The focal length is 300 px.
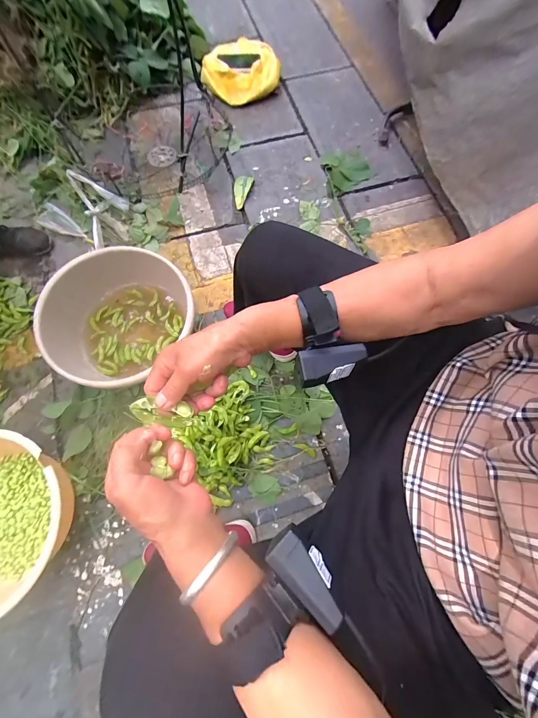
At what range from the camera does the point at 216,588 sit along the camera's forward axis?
21.6 cm

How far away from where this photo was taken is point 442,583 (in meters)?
0.246

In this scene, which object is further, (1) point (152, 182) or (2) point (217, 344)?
(1) point (152, 182)

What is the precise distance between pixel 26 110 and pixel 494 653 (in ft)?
5.090

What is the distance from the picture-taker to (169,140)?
1.054 metres

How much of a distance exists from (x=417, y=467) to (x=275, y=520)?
1.541ft

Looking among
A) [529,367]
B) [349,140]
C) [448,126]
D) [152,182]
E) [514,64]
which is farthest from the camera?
[349,140]

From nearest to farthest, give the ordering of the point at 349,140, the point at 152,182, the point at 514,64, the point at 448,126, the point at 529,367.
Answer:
the point at 529,367 → the point at 514,64 → the point at 448,126 → the point at 152,182 → the point at 349,140

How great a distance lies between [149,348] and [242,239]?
17.28 inches

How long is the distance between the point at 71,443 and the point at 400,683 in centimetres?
74.4

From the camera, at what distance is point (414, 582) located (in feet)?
0.887

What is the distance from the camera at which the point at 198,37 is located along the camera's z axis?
3.509 ft

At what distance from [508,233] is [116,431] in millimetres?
769

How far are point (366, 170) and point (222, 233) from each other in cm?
54.3

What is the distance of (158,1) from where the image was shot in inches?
38.29

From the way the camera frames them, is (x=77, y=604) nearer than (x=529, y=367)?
No

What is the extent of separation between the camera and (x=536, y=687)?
0.158 metres

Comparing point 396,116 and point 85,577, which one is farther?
point 396,116

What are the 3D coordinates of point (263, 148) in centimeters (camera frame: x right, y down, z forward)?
(-2.0, -72.5, 101.8)

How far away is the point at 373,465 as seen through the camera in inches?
13.28

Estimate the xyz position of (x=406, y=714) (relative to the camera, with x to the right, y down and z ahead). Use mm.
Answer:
(108, 280, 233)

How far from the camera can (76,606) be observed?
62.1 centimetres

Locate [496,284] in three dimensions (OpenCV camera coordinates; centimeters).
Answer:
(18.1, -5.9, 23.6)
